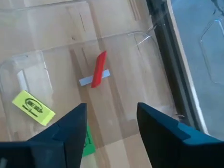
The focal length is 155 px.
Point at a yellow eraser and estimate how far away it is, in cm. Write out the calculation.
Position in the image: (33, 107)
Edges: (17, 95), (50, 120)
Span in pixels = sqrt((50 - 17)^2 + (120 - 95)^2) = 41 px
Actual span: about 5.1 cm
Depth = focal length * actual span / span in pixels = 155 * 5.1 / 41 = 19.3 cm
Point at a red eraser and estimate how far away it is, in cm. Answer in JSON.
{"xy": [98, 68], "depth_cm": 21.9}
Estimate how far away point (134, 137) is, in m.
0.222
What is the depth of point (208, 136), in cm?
6.3
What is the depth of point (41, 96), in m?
0.202
